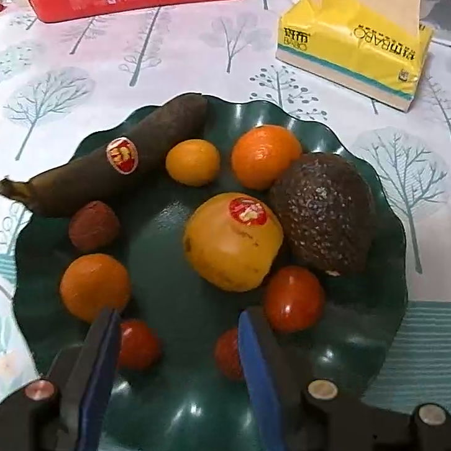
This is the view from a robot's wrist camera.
- If you sort the yellow stickered fruit at column 231, row 241 and the blackened banana by negative x ascending, which is at index 0, the blackened banana or the yellow stickered fruit at column 231, row 241?
= the yellow stickered fruit
- If you edit the photo so the avocado and the dark red lychee trade places, would the avocado then be on the right or left of the dark red lychee?
= left
- A tool is carried from the yellow stickered fruit at column 231, row 241 straight over to the dark red lychee. Does it head right or left in the picture?
= left
- If you number the objects in this photo along a horizontal line so that the blackened banana gets a larger number than the avocado, do you start counting from the right or left?
= right
- Which way should the dark green wavy plate at column 382, row 320 be pushed to move it toward the middle of the photo, right or left?
= left
